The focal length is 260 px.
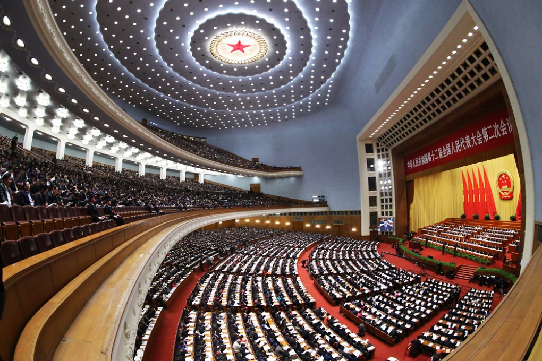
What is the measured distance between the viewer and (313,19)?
41.9 feet

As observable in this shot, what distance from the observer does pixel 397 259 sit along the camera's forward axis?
15.0 meters

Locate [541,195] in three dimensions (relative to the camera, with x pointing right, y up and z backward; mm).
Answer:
(6246, -349, -5945)

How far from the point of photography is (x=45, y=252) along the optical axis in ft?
8.19

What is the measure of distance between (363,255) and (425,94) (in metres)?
9.11

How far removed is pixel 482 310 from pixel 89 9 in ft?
60.1

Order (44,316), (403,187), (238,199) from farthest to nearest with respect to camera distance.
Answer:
(238,199) → (403,187) → (44,316)

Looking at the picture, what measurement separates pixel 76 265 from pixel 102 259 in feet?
2.24

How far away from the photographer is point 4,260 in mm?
2066

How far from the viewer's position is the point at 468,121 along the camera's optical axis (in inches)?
494

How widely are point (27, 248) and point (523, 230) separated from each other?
10.6m

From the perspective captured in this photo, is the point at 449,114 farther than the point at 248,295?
Yes

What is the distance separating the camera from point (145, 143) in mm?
16141

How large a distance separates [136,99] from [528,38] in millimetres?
22887

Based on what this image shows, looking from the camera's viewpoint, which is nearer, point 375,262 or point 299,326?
point 299,326

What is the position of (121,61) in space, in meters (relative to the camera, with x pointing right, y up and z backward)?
(-9.01, 7.16, -15.53)

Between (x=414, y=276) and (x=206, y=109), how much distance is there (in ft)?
68.0

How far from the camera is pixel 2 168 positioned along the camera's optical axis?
5.45 meters

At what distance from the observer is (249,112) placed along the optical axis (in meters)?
25.1

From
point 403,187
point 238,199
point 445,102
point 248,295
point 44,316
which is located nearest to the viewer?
point 44,316

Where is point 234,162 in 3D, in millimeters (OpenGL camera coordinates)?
(-3786, 1825, -26422)

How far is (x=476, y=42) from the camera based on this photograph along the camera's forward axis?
8.84 m

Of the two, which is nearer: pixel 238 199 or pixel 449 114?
pixel 449 114
